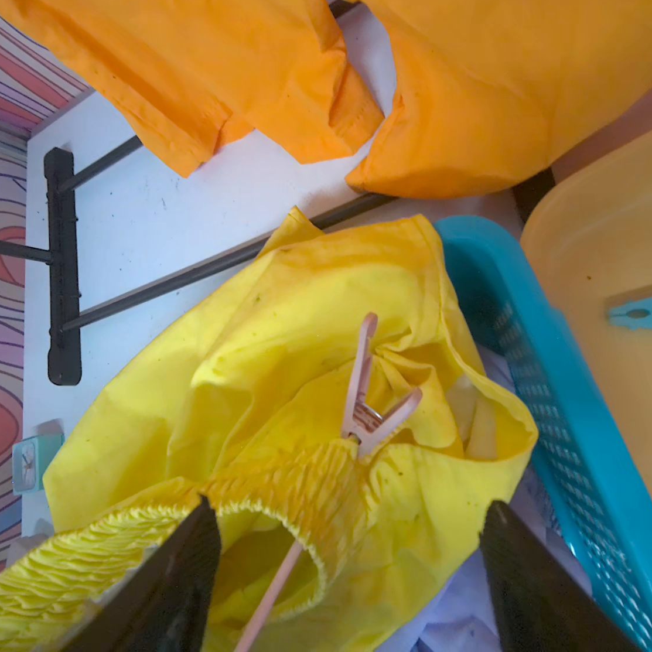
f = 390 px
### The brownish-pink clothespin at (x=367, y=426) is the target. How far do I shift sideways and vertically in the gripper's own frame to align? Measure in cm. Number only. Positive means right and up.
0.4, -3.3

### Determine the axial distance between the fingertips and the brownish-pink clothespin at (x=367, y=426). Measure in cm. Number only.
6.7

